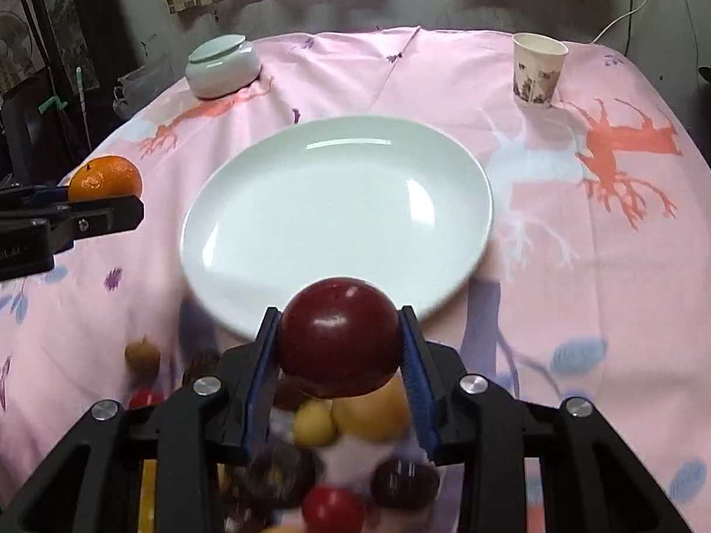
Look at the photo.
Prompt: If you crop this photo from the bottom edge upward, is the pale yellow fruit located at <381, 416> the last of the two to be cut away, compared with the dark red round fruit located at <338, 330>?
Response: no

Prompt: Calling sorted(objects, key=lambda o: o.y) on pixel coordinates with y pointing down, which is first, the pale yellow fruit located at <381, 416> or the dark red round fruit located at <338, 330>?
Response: the dark red round fruit

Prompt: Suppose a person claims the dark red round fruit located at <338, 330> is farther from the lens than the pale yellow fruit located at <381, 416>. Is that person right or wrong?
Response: wrong

